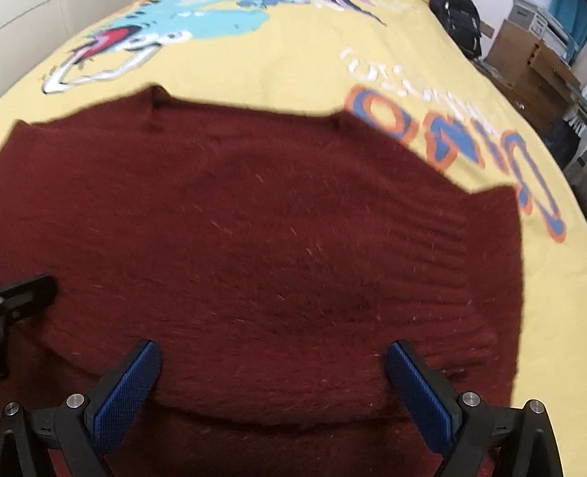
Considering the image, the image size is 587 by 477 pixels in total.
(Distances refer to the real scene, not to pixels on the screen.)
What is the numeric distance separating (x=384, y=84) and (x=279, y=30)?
24.3 centimetres

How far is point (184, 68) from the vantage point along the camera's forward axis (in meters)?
0.267

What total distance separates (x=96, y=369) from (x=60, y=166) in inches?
6.62

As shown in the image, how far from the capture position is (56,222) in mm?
133

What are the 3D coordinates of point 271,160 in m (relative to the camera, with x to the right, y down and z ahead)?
(-0.013, -0.047, 0.158)

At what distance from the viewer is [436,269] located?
0.144 m

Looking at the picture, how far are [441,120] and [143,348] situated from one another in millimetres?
362

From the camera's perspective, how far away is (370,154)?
0.641ft

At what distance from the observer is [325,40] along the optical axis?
371 mm

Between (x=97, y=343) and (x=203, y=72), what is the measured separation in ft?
0.965

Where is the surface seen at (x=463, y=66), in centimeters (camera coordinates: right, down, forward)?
(49.5, -50.8, 54.6)

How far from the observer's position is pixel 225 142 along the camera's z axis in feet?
0.561

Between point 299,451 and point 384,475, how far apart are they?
0.170 ft

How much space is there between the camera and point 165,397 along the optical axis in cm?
9.7

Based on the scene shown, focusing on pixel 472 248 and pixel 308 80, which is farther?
pixel 308 80

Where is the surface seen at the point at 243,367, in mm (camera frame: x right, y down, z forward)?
(-22, 57, 109)

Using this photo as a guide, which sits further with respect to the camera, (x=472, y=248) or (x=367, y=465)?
(x=472, y=248)

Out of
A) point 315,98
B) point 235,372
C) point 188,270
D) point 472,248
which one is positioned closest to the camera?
point 235,372

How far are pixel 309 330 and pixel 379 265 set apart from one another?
0.049 m

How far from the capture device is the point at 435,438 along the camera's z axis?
0.058 meters

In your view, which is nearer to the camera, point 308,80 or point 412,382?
point 412,382

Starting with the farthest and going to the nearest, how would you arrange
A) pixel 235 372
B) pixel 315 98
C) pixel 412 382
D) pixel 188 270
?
1. pixel 315 98
2. pixel 188 270
3. pixel 235 372
4. pixel 412 382

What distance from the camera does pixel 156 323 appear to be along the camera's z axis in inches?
4.51
